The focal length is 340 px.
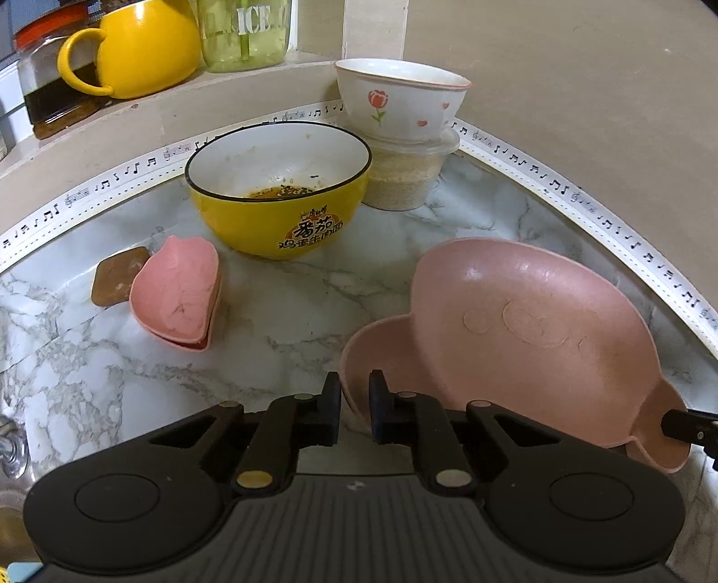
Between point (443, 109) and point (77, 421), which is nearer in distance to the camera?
point (77, 421)

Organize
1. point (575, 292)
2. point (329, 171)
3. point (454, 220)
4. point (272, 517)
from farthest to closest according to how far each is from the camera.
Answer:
point (454, 220), point (329, 171), point (575, 292), point (272, 517)

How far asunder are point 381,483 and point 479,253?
0.19m

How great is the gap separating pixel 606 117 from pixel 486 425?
25.3 centimetres

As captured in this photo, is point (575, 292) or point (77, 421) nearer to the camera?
point (77, 421)

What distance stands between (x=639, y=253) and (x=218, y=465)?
30.1 centimetres

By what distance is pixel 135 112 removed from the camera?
0.632 ft

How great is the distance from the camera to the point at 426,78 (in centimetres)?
26.5

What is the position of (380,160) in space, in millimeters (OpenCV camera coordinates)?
(18, -109, 268)

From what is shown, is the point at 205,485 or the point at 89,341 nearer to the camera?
the point at 205,485

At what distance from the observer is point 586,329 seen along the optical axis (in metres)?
0.21

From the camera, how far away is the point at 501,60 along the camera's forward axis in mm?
228

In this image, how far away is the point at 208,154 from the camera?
22.7 cm

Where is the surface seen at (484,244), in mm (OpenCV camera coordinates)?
(87, -33, 222)

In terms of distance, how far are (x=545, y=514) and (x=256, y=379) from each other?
0.559ft

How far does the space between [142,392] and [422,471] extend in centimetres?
18.3

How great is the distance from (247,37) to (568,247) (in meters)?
0.33

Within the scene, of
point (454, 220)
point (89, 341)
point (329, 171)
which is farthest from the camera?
point (454, 220)

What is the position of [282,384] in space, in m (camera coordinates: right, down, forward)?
(-0.043, 0.053, 0.186)

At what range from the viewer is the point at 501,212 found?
0.29 meters

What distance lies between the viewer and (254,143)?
0.843 feet

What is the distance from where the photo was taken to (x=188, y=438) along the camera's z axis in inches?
2.88

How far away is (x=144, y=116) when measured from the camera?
0.20 m
